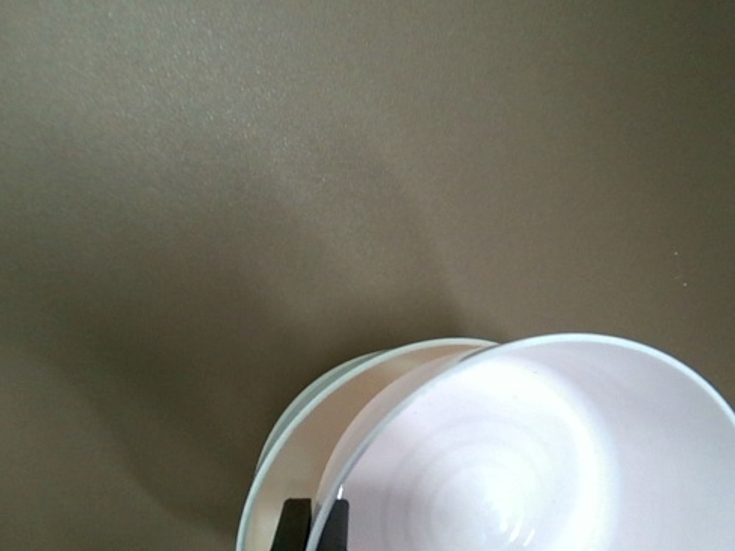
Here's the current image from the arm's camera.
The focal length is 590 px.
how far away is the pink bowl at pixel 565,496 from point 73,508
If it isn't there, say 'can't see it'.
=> 0.160m
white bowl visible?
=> yes
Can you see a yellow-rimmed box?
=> no
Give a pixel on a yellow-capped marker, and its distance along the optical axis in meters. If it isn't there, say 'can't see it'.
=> can't see it
